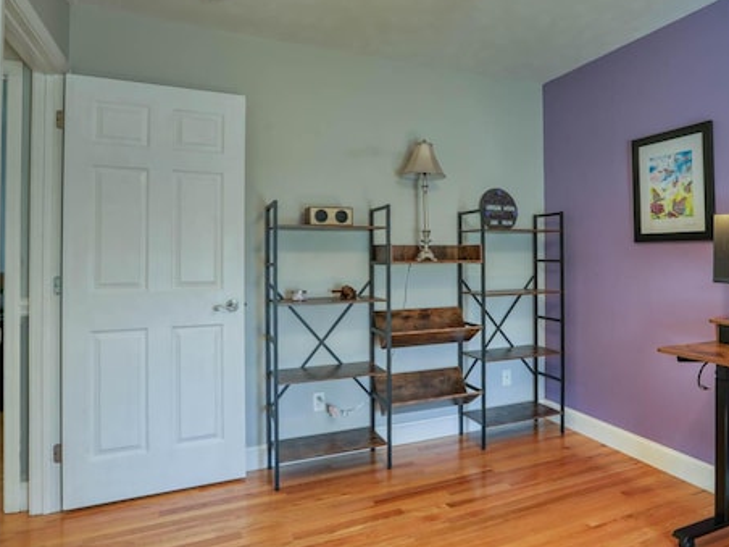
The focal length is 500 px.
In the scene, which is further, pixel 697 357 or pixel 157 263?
pixel 157 263

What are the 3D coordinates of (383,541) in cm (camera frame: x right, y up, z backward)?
(9, -114, -222)

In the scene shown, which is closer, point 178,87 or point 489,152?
point 178,87

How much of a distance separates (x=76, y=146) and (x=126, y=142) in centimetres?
21

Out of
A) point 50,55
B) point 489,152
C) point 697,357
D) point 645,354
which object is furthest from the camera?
point 489,152

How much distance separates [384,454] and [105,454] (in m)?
1.48

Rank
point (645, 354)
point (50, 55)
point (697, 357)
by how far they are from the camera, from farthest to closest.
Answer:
point (645, 354) > point (50, 55) > point (697, 357)

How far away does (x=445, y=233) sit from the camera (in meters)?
3.36

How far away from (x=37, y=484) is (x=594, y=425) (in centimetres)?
308

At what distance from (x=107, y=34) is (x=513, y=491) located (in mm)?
3142

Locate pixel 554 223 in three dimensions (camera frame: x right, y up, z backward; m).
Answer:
(1.38, 0.36, -3.51)

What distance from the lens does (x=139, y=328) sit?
8.78ft

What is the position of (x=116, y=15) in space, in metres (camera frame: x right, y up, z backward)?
(-1.27, 1.34, -2.68)

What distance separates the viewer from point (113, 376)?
265 cm

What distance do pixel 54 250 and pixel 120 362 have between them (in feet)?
2.02

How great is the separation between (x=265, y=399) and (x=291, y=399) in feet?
0.49

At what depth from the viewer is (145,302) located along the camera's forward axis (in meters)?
2.68

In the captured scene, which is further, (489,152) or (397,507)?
(489,152)

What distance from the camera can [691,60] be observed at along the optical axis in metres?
2.47

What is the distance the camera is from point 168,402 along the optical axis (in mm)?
2727

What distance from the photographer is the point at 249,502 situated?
2.63 metres

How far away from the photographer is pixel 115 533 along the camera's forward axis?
2.40 m

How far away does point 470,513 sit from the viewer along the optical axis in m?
2.40
